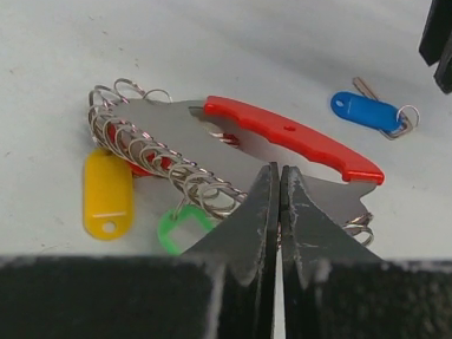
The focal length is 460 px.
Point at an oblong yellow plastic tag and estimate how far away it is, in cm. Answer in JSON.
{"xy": [109, 180], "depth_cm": 22.8}
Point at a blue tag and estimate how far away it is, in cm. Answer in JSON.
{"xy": [371, 113], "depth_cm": 30.4}
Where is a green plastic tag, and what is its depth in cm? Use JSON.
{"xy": [169, 223], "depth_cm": 22.2}
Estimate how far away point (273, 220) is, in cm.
9.6
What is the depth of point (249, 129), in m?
0.25
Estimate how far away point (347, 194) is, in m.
0.19
